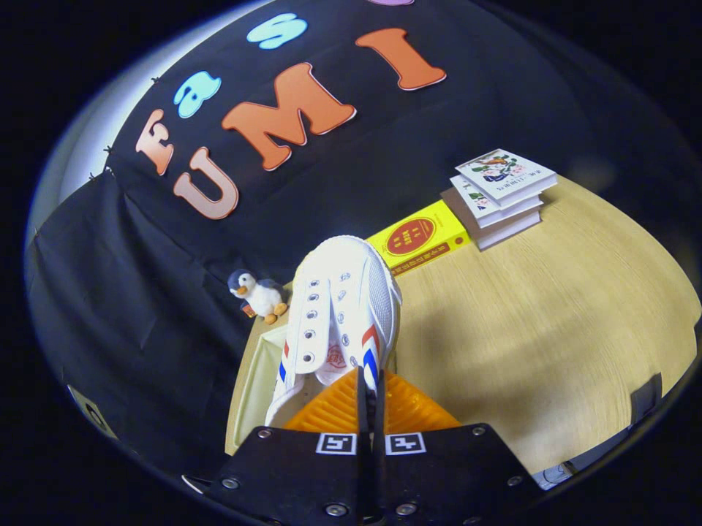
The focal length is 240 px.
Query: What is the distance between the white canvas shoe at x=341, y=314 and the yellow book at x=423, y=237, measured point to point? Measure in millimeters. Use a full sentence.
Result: Going straight from the white canvas shoe at x=341, y=314 to the yellow book at x=423, y=237 covers 423 millimeters.
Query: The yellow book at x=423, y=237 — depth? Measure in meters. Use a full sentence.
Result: Seen from the camera, the yellow book at x=423, y=237 lies at a depth of 0.531 meters.
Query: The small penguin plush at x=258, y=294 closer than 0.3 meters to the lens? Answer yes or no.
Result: no
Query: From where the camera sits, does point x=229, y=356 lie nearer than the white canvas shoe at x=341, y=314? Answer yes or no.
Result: no
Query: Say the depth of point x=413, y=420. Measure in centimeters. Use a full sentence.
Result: From the lens, point x=413, y=420 is about 7.9 centimeters away.
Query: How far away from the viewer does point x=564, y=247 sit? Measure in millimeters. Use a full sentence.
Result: Seen from the camera, point x=564, y=247 lies at a depth of 306 millimeters.
